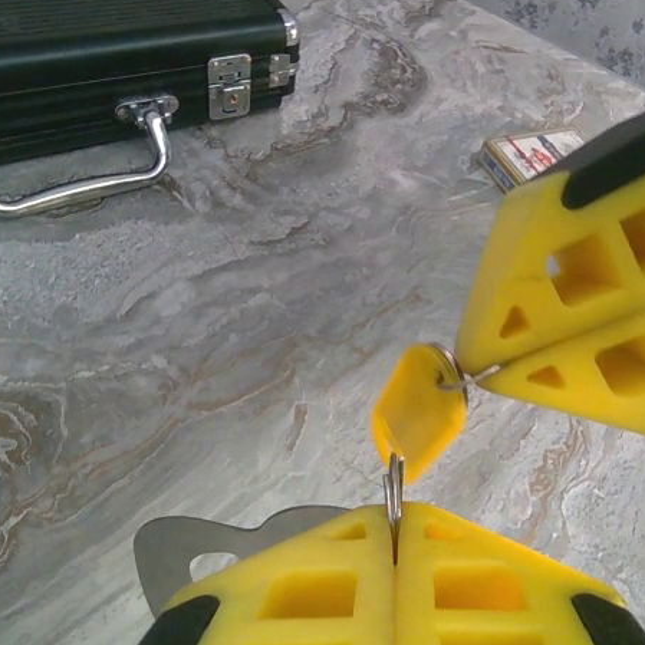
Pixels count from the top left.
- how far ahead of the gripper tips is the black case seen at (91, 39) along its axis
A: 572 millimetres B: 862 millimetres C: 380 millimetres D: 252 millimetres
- D
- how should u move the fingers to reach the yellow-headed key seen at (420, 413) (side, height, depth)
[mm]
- 6 millimetres right; 4 millimetres up; 30 millimetres forward.
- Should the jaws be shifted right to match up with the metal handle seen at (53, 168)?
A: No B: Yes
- A
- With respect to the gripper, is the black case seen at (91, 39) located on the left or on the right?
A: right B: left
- B
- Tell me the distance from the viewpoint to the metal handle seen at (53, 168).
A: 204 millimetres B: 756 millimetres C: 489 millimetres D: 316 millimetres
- D
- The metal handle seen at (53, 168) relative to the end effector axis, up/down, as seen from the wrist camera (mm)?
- 16 millimetres up.
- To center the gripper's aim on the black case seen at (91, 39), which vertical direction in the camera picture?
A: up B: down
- A
